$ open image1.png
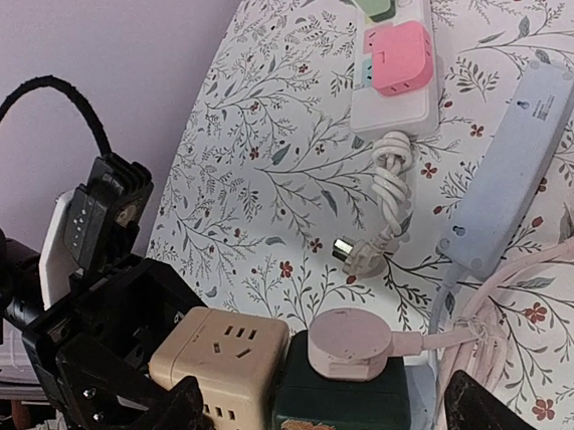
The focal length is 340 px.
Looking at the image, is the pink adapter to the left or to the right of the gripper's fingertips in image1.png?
right
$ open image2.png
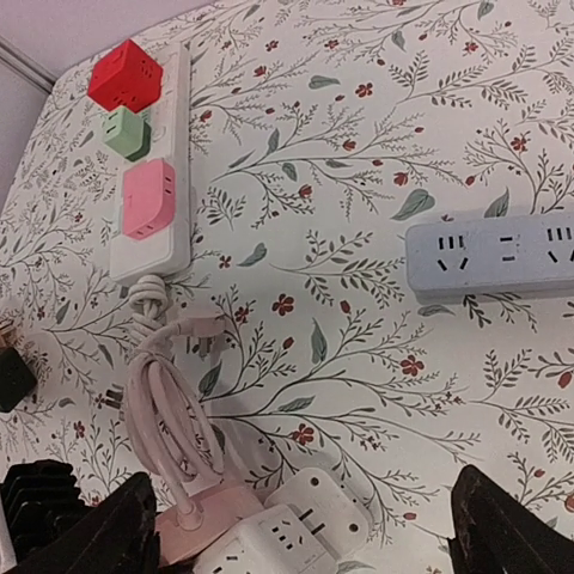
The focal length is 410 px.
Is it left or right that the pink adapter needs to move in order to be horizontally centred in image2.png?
right
